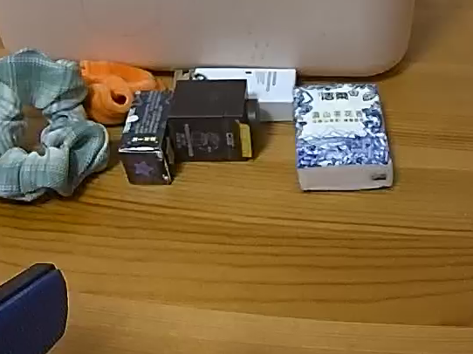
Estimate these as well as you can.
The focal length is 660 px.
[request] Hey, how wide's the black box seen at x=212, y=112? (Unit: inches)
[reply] 1.7
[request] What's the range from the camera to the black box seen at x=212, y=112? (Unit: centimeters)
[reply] 33.3
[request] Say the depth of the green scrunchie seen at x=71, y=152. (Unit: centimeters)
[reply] 33.1
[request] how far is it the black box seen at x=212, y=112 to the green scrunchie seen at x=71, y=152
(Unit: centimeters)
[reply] 7.8
